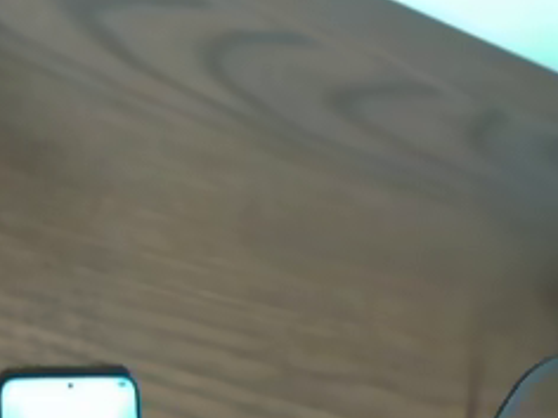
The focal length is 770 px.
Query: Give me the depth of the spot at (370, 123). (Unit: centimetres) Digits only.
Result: 56.7
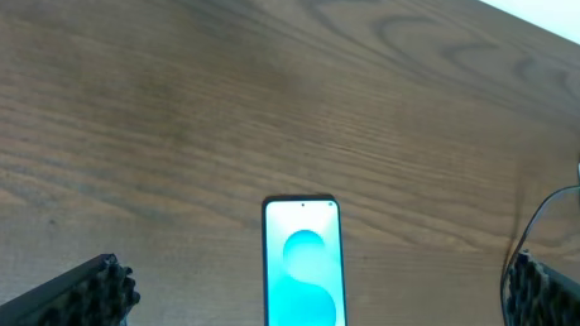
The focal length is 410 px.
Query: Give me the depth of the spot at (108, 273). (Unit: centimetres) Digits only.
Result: 9.9
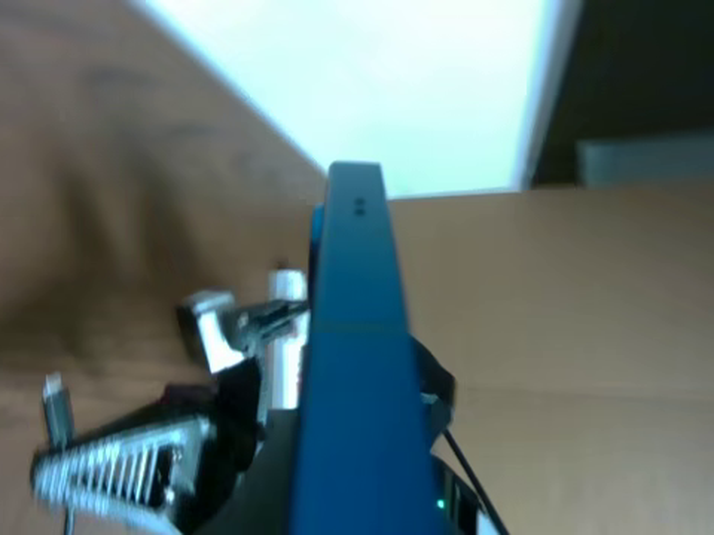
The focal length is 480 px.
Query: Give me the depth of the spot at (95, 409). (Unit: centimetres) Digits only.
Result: 36.3
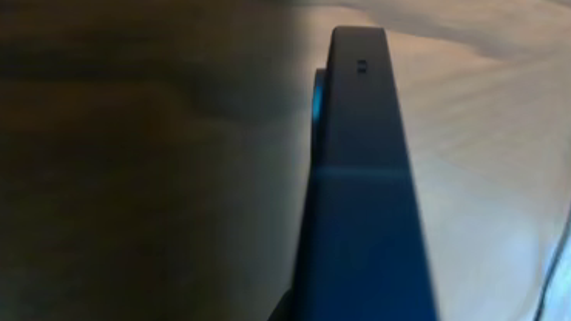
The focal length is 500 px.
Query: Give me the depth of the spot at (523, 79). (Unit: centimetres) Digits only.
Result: 16.7
